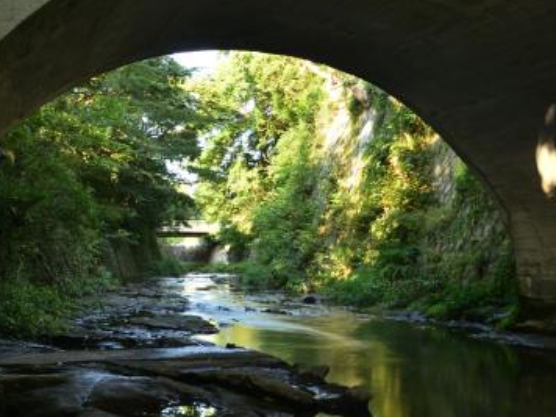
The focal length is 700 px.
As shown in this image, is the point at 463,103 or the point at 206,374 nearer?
the point at 206,374

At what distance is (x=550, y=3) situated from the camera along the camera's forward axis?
23.5 feet

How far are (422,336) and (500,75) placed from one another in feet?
13.7

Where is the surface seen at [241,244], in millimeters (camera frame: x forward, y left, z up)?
(38971, 2048, -2024)

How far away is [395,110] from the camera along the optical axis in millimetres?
19877

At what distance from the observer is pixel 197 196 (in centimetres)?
4089

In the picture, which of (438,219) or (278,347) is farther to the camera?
(438,219)

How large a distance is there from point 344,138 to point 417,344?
15.6 m

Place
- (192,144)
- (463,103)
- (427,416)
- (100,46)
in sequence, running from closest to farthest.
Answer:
(427,416) < (100,46) < (463,103) < (192,144)

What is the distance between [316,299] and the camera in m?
19.1

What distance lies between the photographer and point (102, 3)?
216 inches

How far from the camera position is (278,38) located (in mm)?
8920

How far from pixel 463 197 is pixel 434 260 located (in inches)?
60.6

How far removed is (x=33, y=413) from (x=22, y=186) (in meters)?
4.96

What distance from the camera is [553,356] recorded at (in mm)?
8629

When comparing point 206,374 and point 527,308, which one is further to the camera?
point 527,308

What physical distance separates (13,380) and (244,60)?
2869 centimetres

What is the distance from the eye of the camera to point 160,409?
500 centimetres

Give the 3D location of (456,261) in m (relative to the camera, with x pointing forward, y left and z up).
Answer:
(14.57, -3.75, -1.12)

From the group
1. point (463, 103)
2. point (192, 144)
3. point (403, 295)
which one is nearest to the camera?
point (463, 103)

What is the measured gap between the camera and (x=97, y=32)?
6.11 m

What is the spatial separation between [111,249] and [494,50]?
1674 cm

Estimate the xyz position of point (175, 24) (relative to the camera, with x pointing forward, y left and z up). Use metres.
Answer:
(7.52, 1.09, 1.96)
